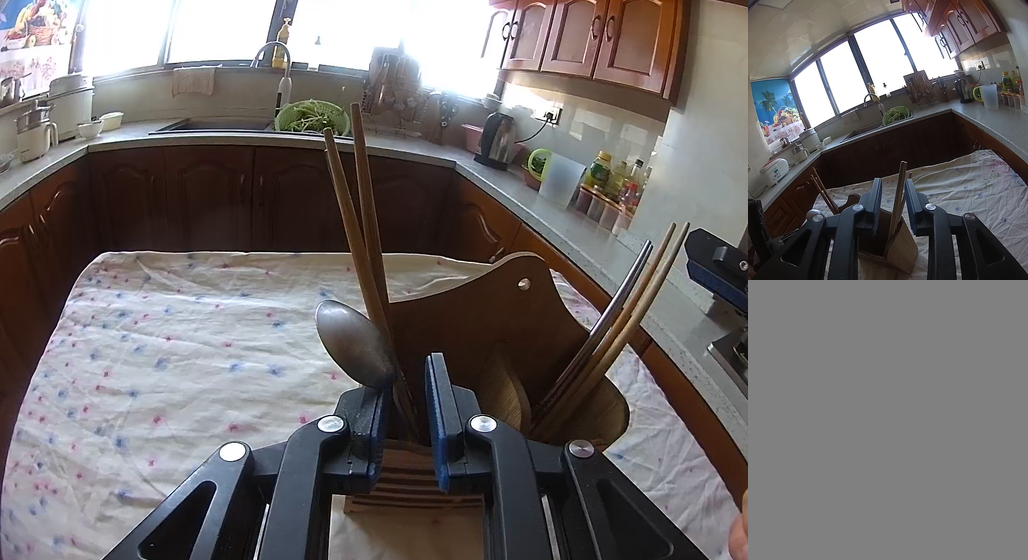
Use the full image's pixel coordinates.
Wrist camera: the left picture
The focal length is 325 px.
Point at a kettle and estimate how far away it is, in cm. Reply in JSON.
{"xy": [498, 139], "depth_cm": 117.4}
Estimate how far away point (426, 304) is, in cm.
16.1
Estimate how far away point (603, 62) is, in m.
0.712
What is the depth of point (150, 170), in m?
0.817
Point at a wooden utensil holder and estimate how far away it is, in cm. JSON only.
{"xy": [502, 325], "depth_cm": 16.8}
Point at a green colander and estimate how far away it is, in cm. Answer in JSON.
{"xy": [313, 118], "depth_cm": 114.0}
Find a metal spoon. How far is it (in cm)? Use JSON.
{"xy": [354, 343], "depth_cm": 9.8}
